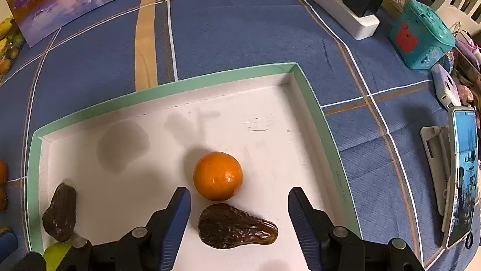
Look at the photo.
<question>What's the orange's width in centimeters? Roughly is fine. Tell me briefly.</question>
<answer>Probably around 3 centimetres.</answer>
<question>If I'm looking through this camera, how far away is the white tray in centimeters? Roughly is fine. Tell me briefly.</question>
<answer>Somewhere near 16 centimetres.</answer>
